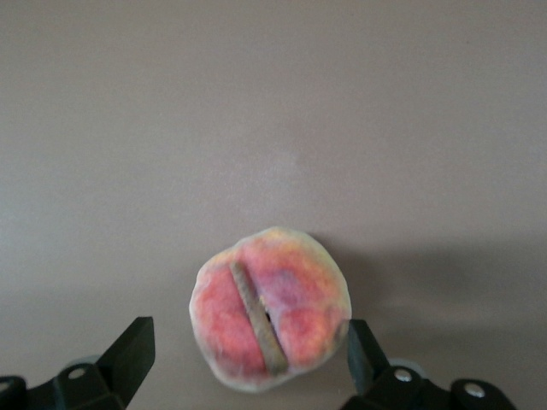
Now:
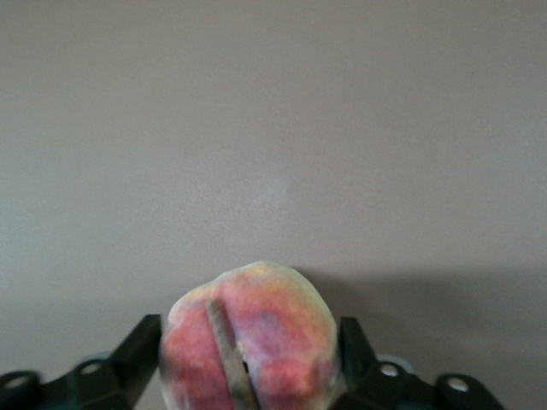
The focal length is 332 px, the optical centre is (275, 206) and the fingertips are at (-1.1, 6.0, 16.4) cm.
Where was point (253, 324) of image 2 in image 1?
[272, 280]
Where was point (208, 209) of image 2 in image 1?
[224, 183]
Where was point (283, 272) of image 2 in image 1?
[295, 235]
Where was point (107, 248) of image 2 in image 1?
[132, 223]
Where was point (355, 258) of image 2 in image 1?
[361, 221]
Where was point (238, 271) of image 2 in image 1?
[256, 236]
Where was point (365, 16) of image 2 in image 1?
out of view
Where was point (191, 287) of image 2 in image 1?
[213, 253]
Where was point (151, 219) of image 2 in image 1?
[172, 195]
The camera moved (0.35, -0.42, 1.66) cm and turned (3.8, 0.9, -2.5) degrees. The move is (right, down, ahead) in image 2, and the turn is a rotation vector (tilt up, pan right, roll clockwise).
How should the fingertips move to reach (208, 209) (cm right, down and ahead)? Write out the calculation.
Same point in image 1: (224, 183)
Lens distortion: small
Without the rotation = (224, 183) rotated by (-3.8, -0.9, 2.5) degrees = (219, 203)
Parallax in x = 219 − 208 = 11 px
Pixels from centre = 219 − 275 = -56 px
Depth = (focal length × move right − pixels from centre × move ahead) ÷ parallax = (332 × 0.35 − (-56) × 1.66) ÷ 11 = (116.2 − (-92.96)) ÷ 11 = 209.16 ÷ 11 = 19.0 cm
Right of the camera = (x − centre x) × depth ÷ focal length = (208 − 275) × 19.0 ÷ 332 = -3.8 cm
Down from the camera = (y − centre y) × depth ÷ focal length = (209 − 206) × 19.0 ÷ 332 = 0.2 cm
Offset = (right, down, depth) − fingertips = (-3.8, 0.2, 19.0) − (-1.1, 6.0, 16.4) = (-2.7, -5.8, 2.6) cm
Is that point where the fingertips would close? no
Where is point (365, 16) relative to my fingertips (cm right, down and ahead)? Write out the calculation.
Same point in image 1: out of view, so can't triangulate
Depth by eye ≈ 19.3 cm
Right of the camera ≈ 5.3 cm
Down from the camera ≈ -11.2 cm
Offset = (right, down, depth) − fingertips = (5.3, -11.2, 19.3) − (-1.1, 6.0, 16.4) = (6.4, -17.2, 2.9) cm
Is that point where the fingertips would close? no
